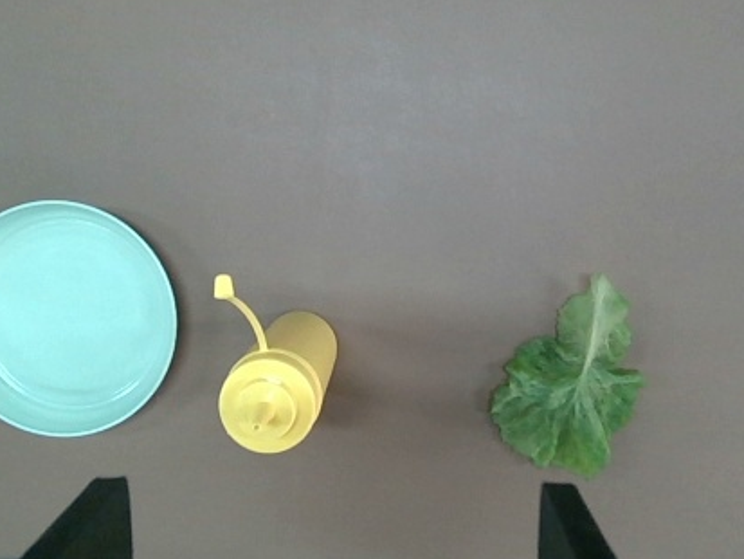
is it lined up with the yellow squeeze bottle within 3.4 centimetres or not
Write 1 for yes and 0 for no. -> 0
